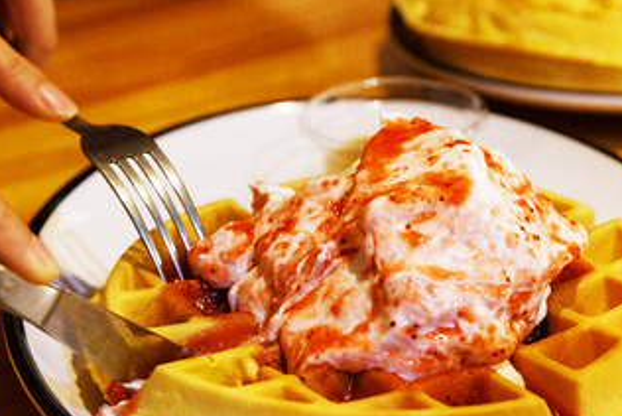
the metal fork depth: 488 mm.
depth to the whipped cream topping: 416 mm.
3D dist the whipped cream topping at (396, 259) to the butter knife at (56, 314): 104 mm.
pixel (528, 24) farther than pixel (329, 241) by: 233 mm.
distance from camera to the butter knife: 407 mm.
estimated 3D distance, pixel (329, 241) to the metal fork at (144, 192): 83 mm.
depth at pixel (487, 292): 418 mm.
3D distance between pixel (487, 292) and pixel (528, 24): 285 mm.
